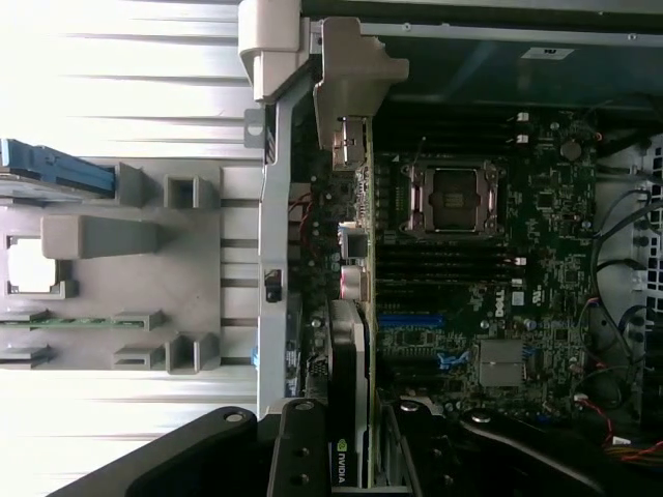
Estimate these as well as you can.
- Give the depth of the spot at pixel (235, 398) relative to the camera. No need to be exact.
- 16 in
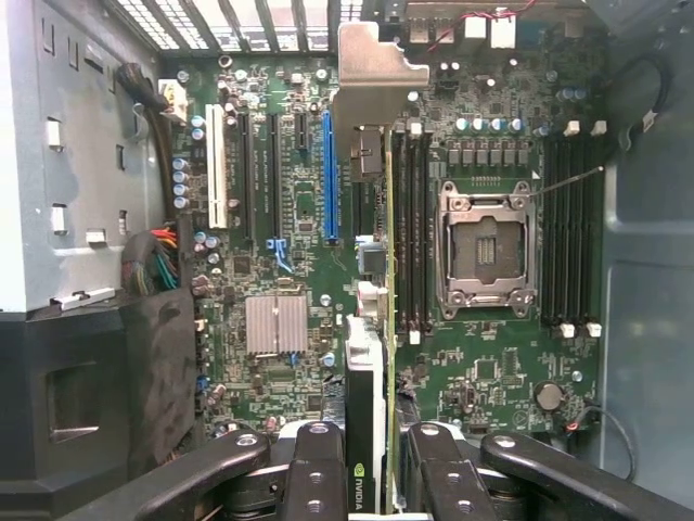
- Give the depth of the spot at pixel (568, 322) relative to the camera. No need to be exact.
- 13 in
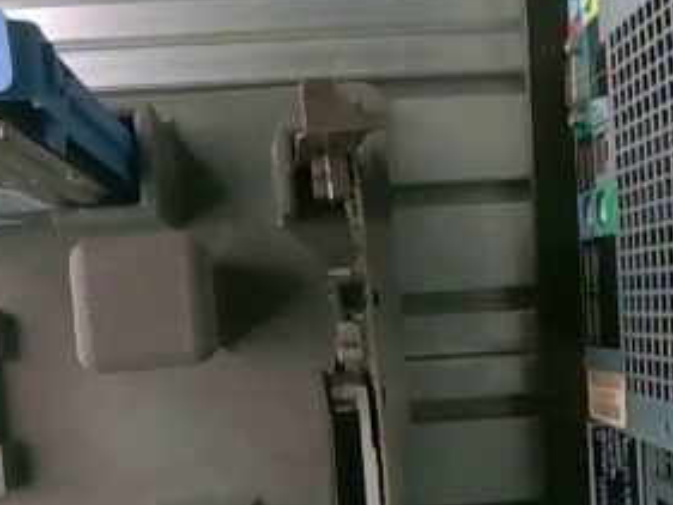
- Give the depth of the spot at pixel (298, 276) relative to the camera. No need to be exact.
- 13 in
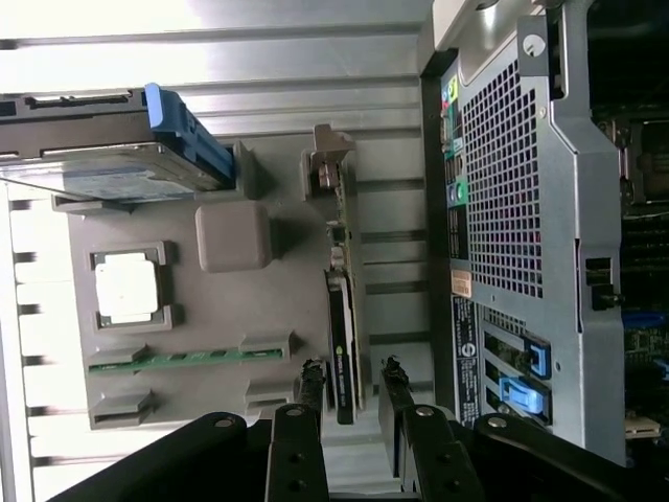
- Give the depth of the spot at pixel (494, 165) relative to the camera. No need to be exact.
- 9 in
